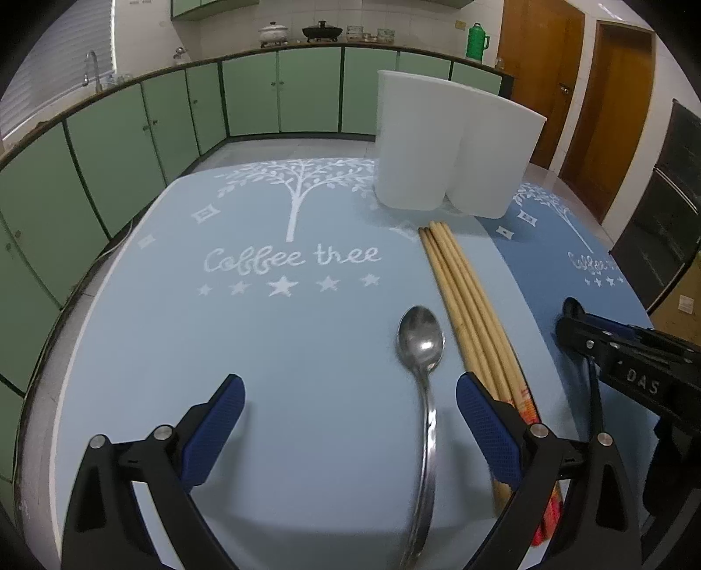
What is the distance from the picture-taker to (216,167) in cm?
146.5

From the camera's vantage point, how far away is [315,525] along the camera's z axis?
3.41 inches

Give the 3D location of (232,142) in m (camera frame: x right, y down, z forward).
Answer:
(-0.967, -1.272, 1.780)

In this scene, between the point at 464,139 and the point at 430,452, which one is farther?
the point at 464,139

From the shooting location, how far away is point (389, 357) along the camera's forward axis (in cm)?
14.3

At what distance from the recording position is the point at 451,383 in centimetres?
13.4

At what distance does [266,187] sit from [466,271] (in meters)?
0.207

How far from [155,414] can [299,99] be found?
208.7cm

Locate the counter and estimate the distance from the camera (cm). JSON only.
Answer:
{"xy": [145, 350], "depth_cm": 13.3}

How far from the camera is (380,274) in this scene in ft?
0.595

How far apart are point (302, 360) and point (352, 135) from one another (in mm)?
2036

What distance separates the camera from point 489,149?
0.183m

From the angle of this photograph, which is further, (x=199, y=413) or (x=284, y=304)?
(x=284, y=304)

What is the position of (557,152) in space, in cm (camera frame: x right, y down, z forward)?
(214.2, -150.4, 184.7)

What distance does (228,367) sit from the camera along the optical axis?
0.133 meters

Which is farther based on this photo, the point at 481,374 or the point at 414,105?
the point at 414,105

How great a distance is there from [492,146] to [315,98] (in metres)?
1.909

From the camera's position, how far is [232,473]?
9.8 cm
